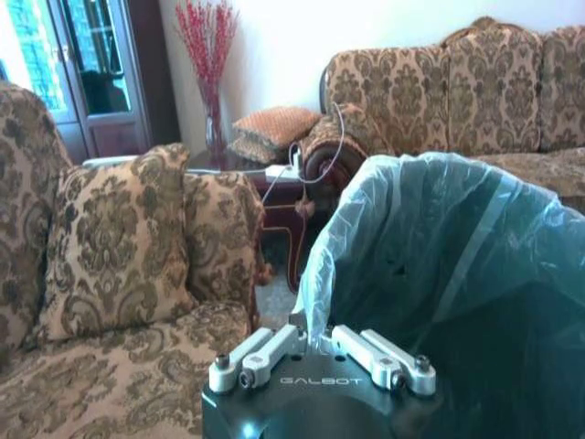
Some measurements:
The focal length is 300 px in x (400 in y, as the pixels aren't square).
What's the z-distance of point (x=59, y=71) from the camera, in m? Tell me briefly. Answer: Roughly 1.80 meters.
Which is further into the scene, point (x=383, y=369) or point (x=523, y=390)? Tell me briefly. Answer: That would be point (x=523, y=390).
Is it more than 0.9 meters from the camera to point (x=142, y=38)? Answer: yes
Could you check if point (x=362, y=141) is closer to the camera than 0.91 meters? Answer: no
Pick the farther one: point (x=515, y=340) or point (x=131, y=31). Tell me briefly. Answer: The farther one is point (x=131, y=31).
distance from point (x=383, y=369) to point (x=59, y=71), in m? Tell me briefly. Answer: Roughly 2.37 meters.
From point (x=362, y=141), how far is point (x=142, y=38), in m? Tell me briefly. Answer: Best guess: 1.43 meters.
